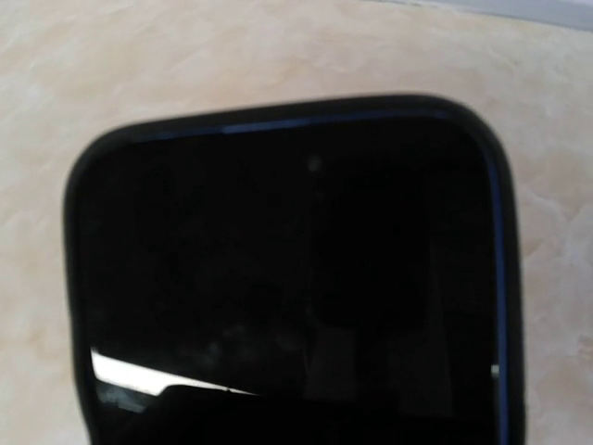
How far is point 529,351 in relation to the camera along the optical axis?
17.2 centimetres

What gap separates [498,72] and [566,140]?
1.92 inches

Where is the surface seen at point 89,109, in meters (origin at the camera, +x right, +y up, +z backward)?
(-0.106, 0.059, -0.233)

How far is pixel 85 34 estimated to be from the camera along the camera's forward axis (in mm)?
255

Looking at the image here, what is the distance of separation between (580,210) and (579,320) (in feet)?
0.164

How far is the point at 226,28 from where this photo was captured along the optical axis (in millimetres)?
247

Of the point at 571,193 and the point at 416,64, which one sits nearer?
the point at 571,193

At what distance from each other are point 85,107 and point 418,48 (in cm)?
17.7

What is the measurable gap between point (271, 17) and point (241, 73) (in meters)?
0.042

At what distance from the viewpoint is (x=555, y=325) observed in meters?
0.174

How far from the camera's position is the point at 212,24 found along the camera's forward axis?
0.816ft

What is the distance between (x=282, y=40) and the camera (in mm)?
240

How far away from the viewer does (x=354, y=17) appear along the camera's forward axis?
0.799 ft

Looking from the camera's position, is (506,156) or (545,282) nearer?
(545,282)

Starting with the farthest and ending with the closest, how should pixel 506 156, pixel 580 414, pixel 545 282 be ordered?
pixel 506 156 > pixel 545 282 > pixel 580 414

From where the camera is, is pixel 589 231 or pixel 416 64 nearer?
pixel 589 231

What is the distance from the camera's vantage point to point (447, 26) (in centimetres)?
23.7

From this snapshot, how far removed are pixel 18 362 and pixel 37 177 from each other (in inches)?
3.59

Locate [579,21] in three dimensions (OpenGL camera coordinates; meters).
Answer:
(0.169, 0.118, -0.239)

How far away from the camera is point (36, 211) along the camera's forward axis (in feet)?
0.697

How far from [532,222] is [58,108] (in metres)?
0.242

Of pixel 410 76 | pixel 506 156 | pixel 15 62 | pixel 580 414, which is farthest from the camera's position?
pixel 15 62

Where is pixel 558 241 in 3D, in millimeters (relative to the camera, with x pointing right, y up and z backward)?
(115, -8, -188)
